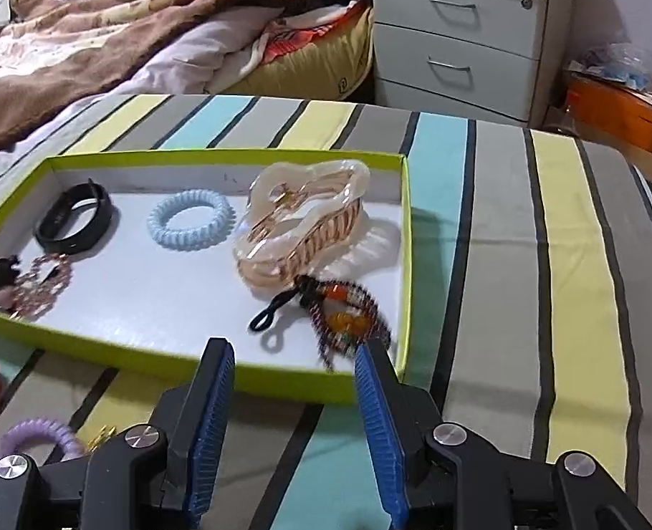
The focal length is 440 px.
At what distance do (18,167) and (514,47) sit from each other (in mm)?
842

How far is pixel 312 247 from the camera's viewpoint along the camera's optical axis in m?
0.23

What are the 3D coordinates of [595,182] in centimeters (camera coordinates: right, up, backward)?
(21.6, 6.2, -30.0)

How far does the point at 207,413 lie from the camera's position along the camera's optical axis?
3.42 inches

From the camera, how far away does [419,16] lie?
81.0 centimetres

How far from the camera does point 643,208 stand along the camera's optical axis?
10.91 inches

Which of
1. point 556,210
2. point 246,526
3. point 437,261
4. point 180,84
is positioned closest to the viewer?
point 246,526

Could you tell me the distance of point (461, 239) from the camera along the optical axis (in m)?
0.26

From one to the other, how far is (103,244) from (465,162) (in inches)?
10.48

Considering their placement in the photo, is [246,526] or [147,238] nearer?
[246,526]

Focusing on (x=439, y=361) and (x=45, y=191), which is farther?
(x=45, y=191)

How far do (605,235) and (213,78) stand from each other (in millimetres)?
683

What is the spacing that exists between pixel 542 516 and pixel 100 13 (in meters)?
1.38

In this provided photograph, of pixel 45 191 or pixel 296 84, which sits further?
pixel 296 84

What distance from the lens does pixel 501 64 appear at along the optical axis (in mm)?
772

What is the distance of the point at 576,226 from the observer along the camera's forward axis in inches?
10.42

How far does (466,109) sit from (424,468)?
944 mm

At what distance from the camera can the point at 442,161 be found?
32.0cm

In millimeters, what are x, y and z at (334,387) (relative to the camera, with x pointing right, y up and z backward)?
(4, -50, -174)

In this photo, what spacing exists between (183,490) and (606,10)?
132.8 cm

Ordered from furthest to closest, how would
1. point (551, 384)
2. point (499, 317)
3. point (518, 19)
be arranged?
point (518, 19) > point (499, 317) > point (551, 384)

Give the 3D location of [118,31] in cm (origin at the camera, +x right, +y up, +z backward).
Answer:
(-48.3, 55.0, -85.2)

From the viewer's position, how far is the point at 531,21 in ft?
2.21
